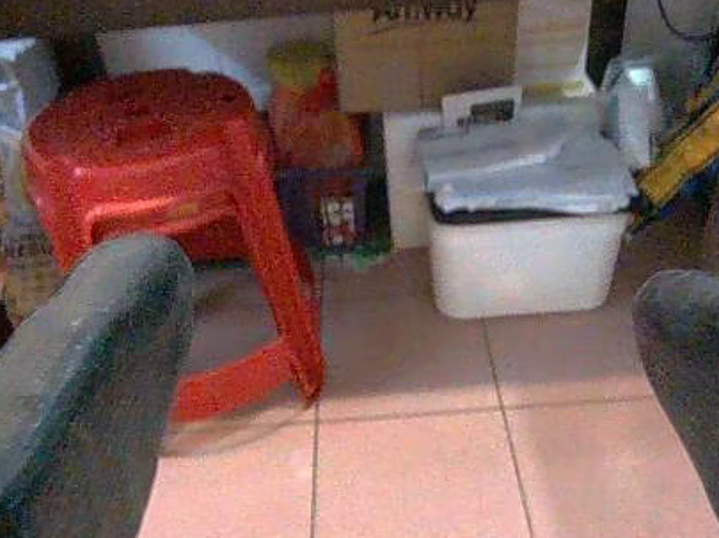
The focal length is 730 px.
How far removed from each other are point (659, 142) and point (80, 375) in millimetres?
1325

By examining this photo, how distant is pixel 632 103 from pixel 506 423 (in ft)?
1.90

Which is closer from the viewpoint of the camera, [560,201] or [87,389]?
[87,389]

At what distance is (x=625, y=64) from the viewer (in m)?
1.30

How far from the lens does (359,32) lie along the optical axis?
117.6cm

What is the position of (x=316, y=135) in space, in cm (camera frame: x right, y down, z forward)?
(-7.6, -24.3, 131.3)

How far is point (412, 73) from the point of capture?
1223mm

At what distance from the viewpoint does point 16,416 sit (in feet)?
0.21

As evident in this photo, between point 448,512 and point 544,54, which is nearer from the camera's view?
point 448,512

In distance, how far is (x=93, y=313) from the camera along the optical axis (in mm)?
76

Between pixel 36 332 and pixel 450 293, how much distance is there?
1.19 metres

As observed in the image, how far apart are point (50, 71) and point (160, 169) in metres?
0.64

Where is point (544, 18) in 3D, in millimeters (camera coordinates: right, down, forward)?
(321, -434, 1224)

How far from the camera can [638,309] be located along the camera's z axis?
0.11 meters

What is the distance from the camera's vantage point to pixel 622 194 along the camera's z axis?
1082 millimetres

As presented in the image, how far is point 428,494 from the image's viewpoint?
1005mm

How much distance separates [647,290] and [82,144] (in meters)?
0.90

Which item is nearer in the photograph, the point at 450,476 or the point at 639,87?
the point at 450,476

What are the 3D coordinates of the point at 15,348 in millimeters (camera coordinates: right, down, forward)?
(-33, 8, 72)

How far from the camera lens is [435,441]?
107.4 centimetres

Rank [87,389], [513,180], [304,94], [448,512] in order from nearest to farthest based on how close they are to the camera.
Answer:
[87,389] → [448,512] → [513,180] → [304,94]

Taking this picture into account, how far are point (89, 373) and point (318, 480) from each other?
3.336 feet

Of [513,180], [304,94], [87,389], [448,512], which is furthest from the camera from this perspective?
[304,94]
